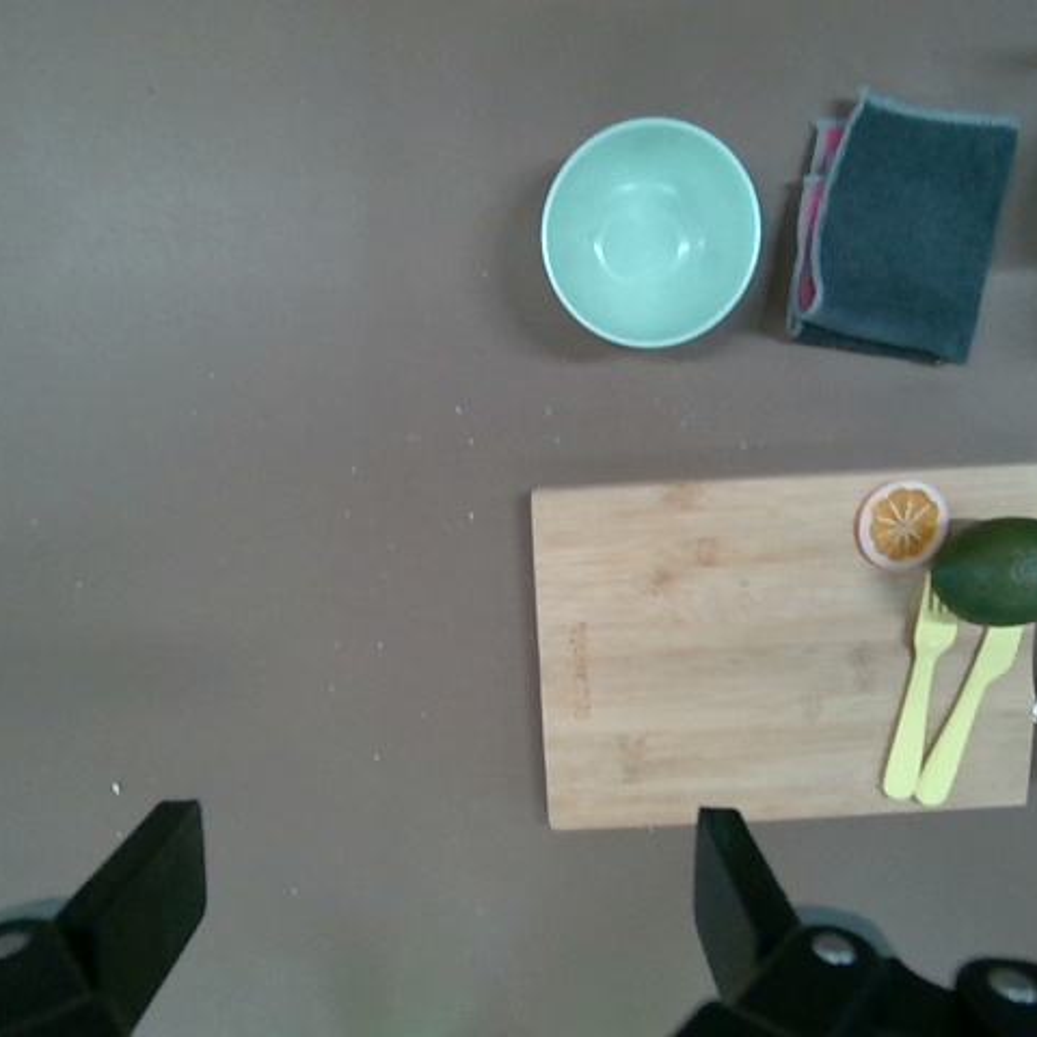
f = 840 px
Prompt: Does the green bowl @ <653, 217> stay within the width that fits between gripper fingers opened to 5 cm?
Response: no

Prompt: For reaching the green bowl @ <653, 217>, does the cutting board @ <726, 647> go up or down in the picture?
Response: up

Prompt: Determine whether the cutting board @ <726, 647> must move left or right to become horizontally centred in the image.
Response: left

